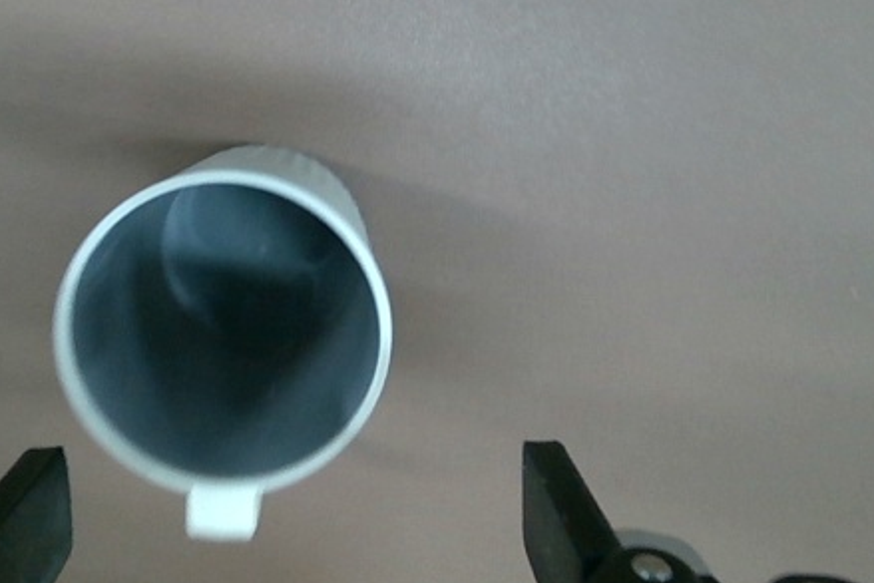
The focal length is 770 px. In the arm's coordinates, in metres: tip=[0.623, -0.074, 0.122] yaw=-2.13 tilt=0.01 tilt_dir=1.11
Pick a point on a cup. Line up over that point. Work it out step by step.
Cup: at (225, 305)
Spot straight below the gripper: (316, 302)
Gap right in the image: about -0.034 m
Gap up in the image: about -0.001 m
Image right, in the arm's axes = (cos(yaw), sin(yaw)) = (cos(-2.13), sin(-2.13)) = (-0.531, -0.848)
Image up, in the arm's axes = (-sin(yaw), cos(yaw)) = (0.848, -0.531)
Move = gap right * image right + gap up * image up = -0.034 * (-0.531, -0.848) + (-0.001) * (0.848, -0.531) = (0.017, 0.029) m
New position = tip + move = (0.623, -0.074) + (0.017, 0.029) = (0.640, -0.045) m
Distance to move = sqrt(0.017^2 + 0.029^2) = 0.034 m
Lined up to begin with (within 0.02 m)? 0.034 >= 0.02, so no
